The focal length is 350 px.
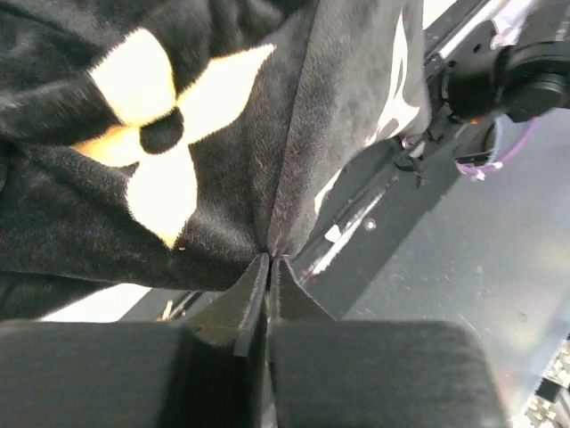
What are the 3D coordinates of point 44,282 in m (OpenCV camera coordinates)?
(-0.153, 0.040, 0.217)

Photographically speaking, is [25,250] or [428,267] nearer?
[25,250]

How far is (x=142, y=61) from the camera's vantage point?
162 mm

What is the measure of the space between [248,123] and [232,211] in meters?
0.04

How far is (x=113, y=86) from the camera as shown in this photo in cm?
16.0

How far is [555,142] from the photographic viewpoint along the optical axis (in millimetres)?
498

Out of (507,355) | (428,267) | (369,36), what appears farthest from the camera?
(507,355)

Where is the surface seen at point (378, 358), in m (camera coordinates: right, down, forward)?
(0.008, 0.013, 0.031)

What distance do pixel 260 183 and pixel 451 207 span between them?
1.044ft

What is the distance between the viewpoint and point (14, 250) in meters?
0.18

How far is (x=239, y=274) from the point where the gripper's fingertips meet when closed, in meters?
0.02

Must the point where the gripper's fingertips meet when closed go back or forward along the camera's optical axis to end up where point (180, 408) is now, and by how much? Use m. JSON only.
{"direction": "back", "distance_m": 0.113}

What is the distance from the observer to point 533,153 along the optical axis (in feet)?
1.56

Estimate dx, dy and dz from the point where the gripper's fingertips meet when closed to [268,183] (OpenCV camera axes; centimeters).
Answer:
(-0.2, -3.5, 1.0)

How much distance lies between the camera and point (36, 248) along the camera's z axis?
182mm

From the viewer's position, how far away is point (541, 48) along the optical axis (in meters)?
0.26

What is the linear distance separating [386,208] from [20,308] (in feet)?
1.02

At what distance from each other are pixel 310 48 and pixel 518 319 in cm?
51.0

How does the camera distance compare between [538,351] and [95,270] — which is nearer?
[95,270]

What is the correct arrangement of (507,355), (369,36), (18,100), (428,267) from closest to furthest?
(18,100) < (369,36) < (428,267) < (507,355)

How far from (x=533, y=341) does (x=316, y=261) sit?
41.8 centimetres

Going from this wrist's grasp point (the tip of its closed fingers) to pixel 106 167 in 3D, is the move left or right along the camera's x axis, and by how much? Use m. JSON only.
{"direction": "left", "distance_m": 0.085}

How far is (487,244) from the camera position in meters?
0.44

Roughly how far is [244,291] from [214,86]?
123mm

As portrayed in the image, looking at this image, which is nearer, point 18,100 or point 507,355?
point 18,100

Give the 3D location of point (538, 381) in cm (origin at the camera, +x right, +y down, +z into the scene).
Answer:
(38.4, 25.0, 53.0)

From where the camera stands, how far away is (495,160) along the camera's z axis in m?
0.43
